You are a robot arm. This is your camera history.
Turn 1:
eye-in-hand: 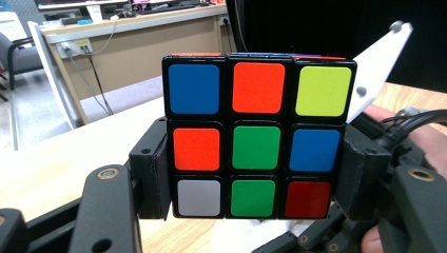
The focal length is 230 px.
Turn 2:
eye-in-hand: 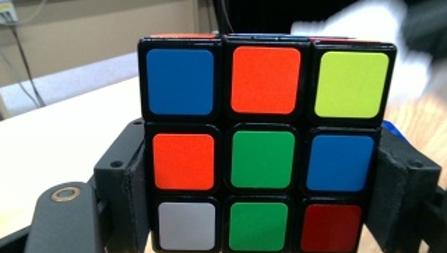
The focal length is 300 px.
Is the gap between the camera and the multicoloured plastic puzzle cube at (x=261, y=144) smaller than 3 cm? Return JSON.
{"result": false}
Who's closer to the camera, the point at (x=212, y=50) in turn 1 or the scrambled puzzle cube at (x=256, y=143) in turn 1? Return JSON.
{"result": "scrambled puzzle cube at (x=256, y=143) in turn 1"}
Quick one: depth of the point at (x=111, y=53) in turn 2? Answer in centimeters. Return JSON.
{"result_cm": 163.9}
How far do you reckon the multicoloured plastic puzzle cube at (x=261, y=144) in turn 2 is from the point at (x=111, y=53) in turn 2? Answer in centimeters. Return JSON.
{"result_cm": 172.3}
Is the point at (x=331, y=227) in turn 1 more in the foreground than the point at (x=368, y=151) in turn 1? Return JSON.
{"result": false}
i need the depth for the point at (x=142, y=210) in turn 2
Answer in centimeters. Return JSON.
{"result_cm": 8.0}
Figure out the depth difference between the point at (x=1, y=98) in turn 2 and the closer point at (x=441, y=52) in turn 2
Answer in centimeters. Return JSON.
{"result_cm": 122.4}
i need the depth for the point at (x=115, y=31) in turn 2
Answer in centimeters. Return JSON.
{"result_cm": 161.3}
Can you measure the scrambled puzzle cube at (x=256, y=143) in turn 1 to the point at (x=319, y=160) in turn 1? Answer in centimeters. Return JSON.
{"result_cm": 2.4}
